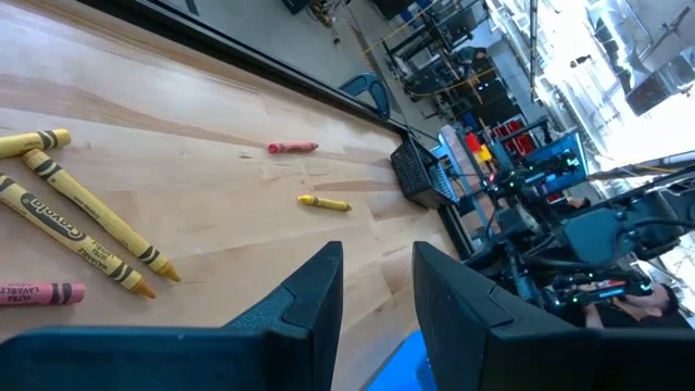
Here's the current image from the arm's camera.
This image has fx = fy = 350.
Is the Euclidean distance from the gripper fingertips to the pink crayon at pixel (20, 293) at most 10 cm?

no

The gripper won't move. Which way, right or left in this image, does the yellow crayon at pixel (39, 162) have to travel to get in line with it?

right

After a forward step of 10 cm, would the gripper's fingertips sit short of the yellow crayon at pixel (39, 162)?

no

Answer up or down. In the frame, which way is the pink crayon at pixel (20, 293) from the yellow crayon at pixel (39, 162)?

down

